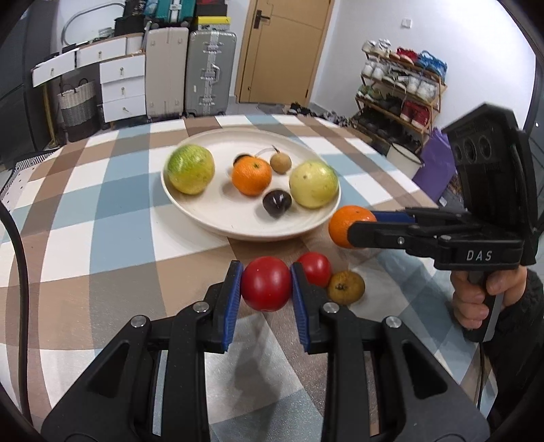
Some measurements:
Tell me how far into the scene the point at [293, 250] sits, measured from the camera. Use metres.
0.186 metres

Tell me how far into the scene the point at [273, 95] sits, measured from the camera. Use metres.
2.095 metres

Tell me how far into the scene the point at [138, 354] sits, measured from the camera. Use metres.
0.049 metres

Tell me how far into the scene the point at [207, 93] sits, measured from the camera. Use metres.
1.352 metres

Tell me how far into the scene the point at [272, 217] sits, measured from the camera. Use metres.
0.207 metres

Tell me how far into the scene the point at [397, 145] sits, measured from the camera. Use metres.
1.125 metres

